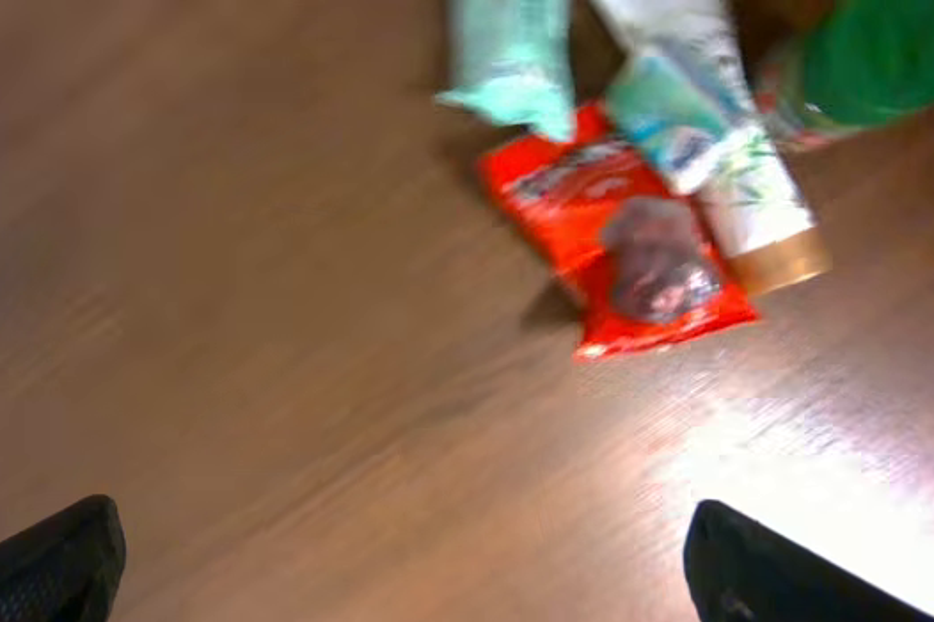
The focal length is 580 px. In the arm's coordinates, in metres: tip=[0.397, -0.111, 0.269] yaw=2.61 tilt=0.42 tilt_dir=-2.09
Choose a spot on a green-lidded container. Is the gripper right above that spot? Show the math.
Green-lidded container: at (888, 52)
Where the gripper would land: (406, 367)
Offset right in the picture ≈ 0.239 m
Offset up in the picture ≈ 0.165 m
Picture right, in the arm's axes = (cos(yaw), sin(yaw)) = (cos(2.61), sin(2.61)) = (-0.862, 0.507)
Picture up, in the arm's axes = (-sin(yaw), cos(yaw)) = (-0.507, -0.862)
Move = offset right * picture right + offset up * picture up = 0.239 * (-0.862, 0.507) + 0.165 * (-0.507, -0.862) = (-0.290, -0.021) m
Goal = tip + move = (0.397, -0.111) + (-0.290, -0.021) = (0.107, -0.132) m
Length of the move = sqrt((-0.290)^2 + (-0.021)^2) = 0.291 m
Lined up (within 0.02 m)? 0.291 >= 0.02, so no
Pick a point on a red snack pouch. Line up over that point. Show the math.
Red snack pouch: at (618, 231)
Where the gripper would land: (406, 367)
Offset right in the picture ≈ 0.124 m
Offset up in the picture ≈ 0.083 m
Picture right, in the arm's axes = (cos(yaw), sin(yaw)) = (cos(2.61), sin(2.61)) = (-0.862, 0.507)
Picture up, in the arm's axes = (-sin(yaw), cos(yaw)) = (-0.507, -0.862)
Move = offset right * picture right + offset up * picture up = 0.124 * (-0.862, 0.507) + 0.083 * (-0.507, -0.862) = (-0.149, -0.009) m
Goal = tip + move = (0.397, -0.111) + (-0.149, -0.009) = (0.248, -0.120) m
Length of the move = sqrt((-0.149)^2 + (-0.009)^2) = 0.149 m
Lined up before moving (within 0.02 m)? 0.149 >= 0.02, so no
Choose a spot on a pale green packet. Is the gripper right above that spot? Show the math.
Pale green packet: at (514, 52)
Where the gripper would land: (406, 367)
Offset right in the picture ≈ 0.061 m
Offset up in the picture ≈ 0.183 m
Picture right, in the arm's axes = (cos(yaw), sin(yaw)) = (cos(2.61), sin(2.61)) = (-0.862, 0.507)
Picture up, in the arm's axes = (-sin(yaw), cos(yaw)) = (-0.507, -0.862)
Move = offset right * picture right + offset up * picture up = 0.061 * (-0.862, 0.507) + 0.183 * (-0.507, -0.862) = (-0.145, -0.127) m
Goal = tip + move = (0.397, -0.111) + (-0.145, -0.127) = (0.252, -0.238) m
Length of the move = sqrt((-0.145)^2 + (-0.127)^2) = 0.193 m
Lined up (within 0.02 m)? 0.193 >= 0.02, so no
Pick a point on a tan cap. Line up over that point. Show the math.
Tan cap: at (728, 151)
Where the gripper would land: (406, 367)
Offset right in the picture ≈ 0.175 m
Offset up in the picture ≈ 0.124 m
Picture right, in the arm's axes = (cos(yaw), sin(yaw)) = (cos(2.61), sin(2.61)) = (-0.862, 0.507)
Picture up, in the arm's axes = (-sin(yaw), cos(yaw)) = (-0.507, -0.862)
Move = offset right * picture right + offset up * picture up = 0.175 * (-0.862, 0.507) + 0.124 * (-0.507, -0.862) = (-0.214, -0.018) m
Goal = tip + move = (0.397, -0.111) + (-0.214, -0.018) = (0.183, -0.129) m
Length of the move = sqrt((-0.214)^2 + (-0.018)^2) = 0.215 m
Lined up before moving (within 0.02 m)? 0.215 >= 0.02, so no
